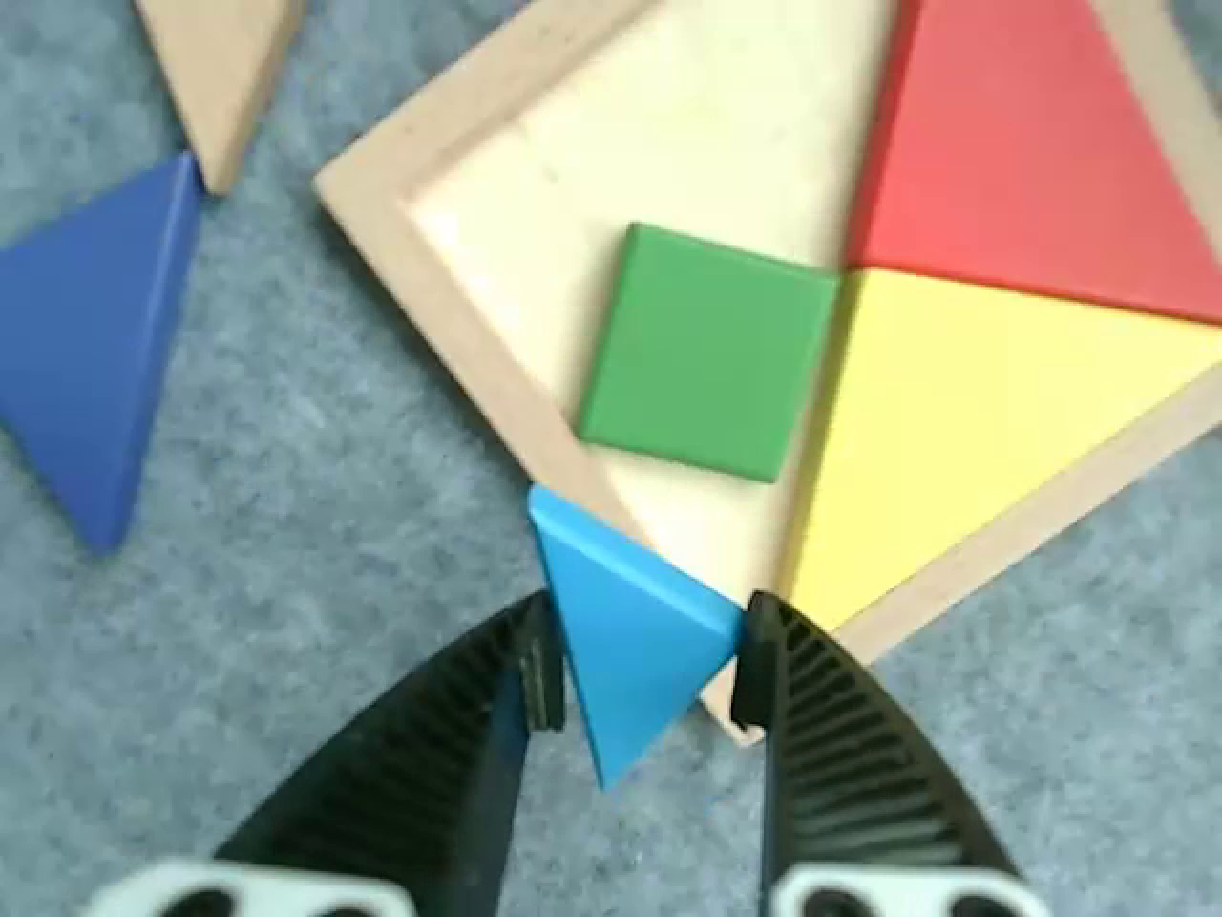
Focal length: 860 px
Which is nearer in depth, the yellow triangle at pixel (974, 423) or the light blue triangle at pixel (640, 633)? light blue triangle
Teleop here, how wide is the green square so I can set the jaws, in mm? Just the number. 35
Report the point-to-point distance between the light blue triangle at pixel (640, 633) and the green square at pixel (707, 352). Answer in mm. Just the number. 49
